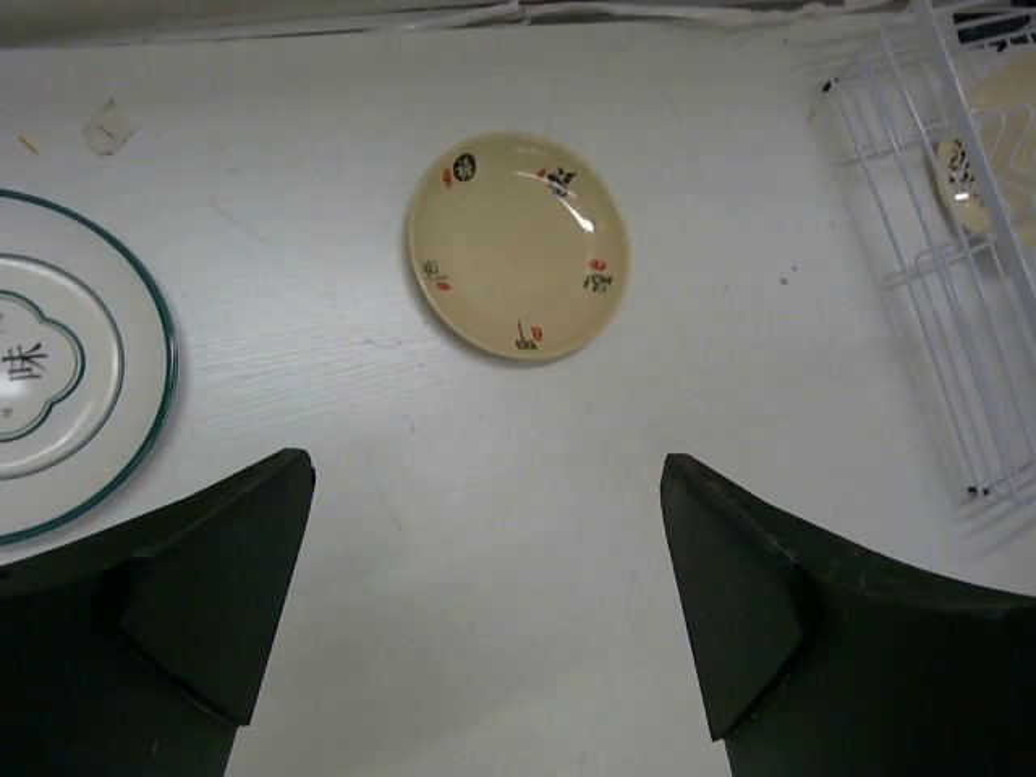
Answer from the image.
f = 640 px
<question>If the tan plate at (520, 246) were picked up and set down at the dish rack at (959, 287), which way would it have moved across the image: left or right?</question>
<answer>right</answer>
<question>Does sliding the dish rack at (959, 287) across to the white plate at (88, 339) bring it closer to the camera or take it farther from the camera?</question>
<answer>closer</answer>
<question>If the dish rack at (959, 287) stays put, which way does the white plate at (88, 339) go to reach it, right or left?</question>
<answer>right</answer>
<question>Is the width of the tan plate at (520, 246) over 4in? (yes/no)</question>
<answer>Yes.</answer>
